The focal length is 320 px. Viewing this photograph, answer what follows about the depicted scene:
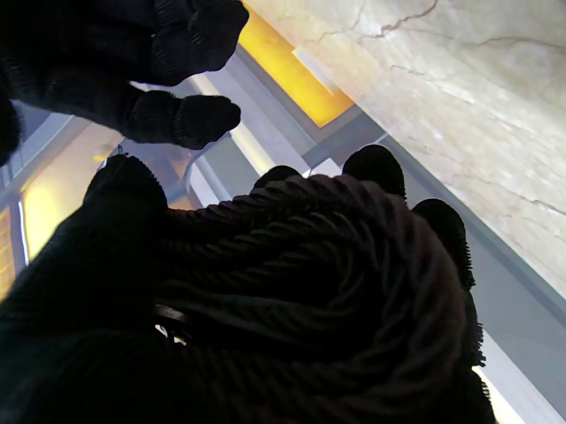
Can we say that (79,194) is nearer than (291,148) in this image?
No

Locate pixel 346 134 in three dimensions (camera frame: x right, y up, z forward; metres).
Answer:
(0.096, 0.116, 0.492)

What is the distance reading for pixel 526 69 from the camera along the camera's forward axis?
17.0cm

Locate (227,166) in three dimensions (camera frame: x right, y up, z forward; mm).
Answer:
(-89, 72, 522)

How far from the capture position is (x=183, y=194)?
530mm

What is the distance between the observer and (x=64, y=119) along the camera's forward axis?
70.6 cm

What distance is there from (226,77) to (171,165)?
188mm

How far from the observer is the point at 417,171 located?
0.441 meters

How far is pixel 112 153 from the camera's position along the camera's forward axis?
1.996 ft

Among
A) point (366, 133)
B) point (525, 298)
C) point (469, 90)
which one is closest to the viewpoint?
point (469, 90)

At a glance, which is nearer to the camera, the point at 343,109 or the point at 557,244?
the point at 557,244

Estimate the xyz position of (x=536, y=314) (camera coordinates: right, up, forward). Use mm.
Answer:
(278, -112, 352)

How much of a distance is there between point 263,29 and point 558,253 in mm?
563

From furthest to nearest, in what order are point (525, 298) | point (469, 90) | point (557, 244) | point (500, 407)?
point (525, 298)
point (500, 407)
point (557, 244)
point (469, 90)

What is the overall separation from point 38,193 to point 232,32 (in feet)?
2.362

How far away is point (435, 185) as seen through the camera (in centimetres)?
42.7

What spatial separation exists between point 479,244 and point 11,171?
0.936 meters

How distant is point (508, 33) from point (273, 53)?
0.475 metres

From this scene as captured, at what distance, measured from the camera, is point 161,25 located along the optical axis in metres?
0.143

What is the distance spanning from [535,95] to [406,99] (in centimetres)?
16.1

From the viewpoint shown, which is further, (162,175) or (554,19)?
(162,175)

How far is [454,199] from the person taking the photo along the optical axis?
1.355 ft

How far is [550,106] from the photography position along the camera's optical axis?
174 millimetres
